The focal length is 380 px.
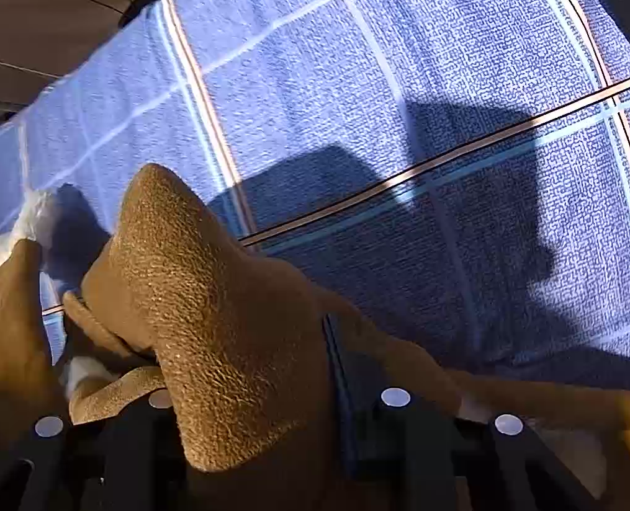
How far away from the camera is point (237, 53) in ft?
0.951

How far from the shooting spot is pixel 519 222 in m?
0.242

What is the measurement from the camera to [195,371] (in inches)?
3.01

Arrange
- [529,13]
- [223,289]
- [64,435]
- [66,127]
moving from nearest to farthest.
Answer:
[64,435] < [223,289] < [529,13] < [66,127]

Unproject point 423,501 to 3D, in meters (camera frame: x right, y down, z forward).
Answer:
(0.020, 0.043, 0.055)

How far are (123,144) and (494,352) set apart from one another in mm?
389

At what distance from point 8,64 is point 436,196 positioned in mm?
1243

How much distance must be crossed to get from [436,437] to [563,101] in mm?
255

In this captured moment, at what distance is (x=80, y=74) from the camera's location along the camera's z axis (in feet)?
1.190

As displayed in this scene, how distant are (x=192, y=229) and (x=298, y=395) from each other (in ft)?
0.161

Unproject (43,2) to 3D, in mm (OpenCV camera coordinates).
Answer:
(-740, -698, 685)

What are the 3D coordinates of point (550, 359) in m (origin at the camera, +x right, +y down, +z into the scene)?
(0.179, 0.081, 0.243)

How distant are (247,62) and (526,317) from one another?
0.298m

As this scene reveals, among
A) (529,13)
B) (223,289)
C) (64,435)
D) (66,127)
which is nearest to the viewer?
(64,435)

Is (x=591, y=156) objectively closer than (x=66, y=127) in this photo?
Yes

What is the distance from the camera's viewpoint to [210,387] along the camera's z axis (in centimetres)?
7.5

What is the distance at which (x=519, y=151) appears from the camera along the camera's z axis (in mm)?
234

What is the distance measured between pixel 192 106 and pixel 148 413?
300 mm

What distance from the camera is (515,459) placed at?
6.2 cm

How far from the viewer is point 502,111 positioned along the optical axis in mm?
231

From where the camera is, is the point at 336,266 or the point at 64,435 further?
the point at 336,266

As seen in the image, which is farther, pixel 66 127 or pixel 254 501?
pixel 66 127

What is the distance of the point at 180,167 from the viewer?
327 mm
